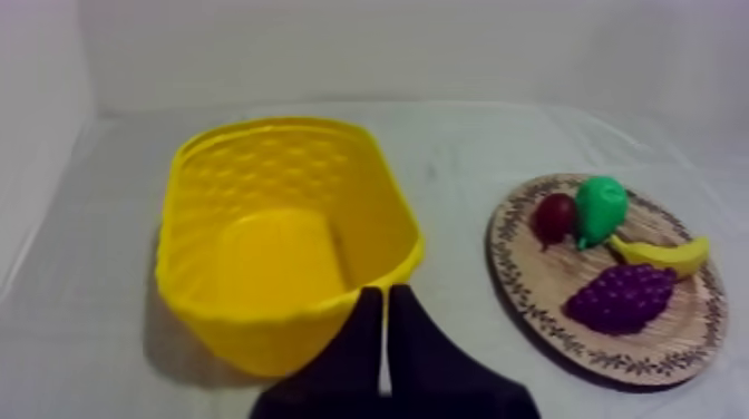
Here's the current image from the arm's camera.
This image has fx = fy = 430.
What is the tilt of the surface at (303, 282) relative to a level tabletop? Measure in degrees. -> about 0°
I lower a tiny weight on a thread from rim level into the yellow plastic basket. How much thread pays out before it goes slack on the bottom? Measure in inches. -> about 4.4 in
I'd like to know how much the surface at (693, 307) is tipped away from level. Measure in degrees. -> about 13°
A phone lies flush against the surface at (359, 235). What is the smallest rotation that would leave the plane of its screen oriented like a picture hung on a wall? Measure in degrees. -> about 23°
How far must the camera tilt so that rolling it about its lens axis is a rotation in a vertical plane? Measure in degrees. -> about 42°
